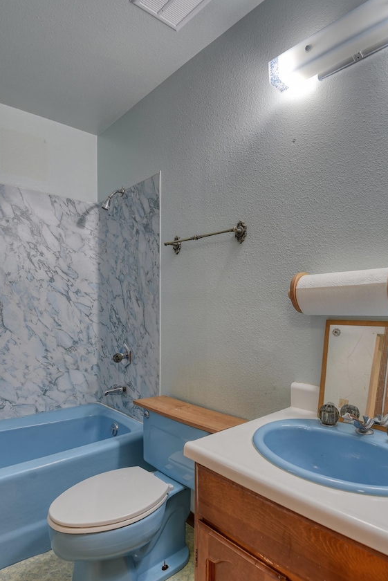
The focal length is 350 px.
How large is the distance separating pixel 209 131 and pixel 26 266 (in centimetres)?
152

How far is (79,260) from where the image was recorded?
2.68 m

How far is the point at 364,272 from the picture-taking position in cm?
105

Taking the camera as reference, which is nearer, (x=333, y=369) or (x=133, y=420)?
(x=333, y=369)

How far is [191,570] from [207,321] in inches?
45.0

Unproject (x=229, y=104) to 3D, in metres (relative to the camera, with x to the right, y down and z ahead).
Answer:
(0.17, -0.86, 1.67)

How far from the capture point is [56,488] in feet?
5.75

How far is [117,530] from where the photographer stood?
4.10 ft

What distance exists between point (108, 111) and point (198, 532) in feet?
8.05

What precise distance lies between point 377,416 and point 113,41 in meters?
1.99

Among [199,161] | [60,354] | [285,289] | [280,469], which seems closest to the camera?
[280,469]

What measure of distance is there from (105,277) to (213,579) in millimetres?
2079

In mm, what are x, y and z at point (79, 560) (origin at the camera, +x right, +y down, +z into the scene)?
(-425, 1000, 1277)

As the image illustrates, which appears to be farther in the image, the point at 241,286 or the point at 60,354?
the point at 60,354

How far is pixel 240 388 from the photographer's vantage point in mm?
1563

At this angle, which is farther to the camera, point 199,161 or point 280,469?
point 199,161

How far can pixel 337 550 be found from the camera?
0.66 metres

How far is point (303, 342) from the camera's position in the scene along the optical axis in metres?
1.32

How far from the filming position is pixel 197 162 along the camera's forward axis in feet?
6.04

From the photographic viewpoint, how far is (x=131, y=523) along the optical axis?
1.28 meters

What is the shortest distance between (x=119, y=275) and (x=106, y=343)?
534 mm

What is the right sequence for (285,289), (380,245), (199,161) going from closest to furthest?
(380,245) → (285,289) → (199,161)

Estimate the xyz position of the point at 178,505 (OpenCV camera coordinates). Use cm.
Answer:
(-7, 101, 162)
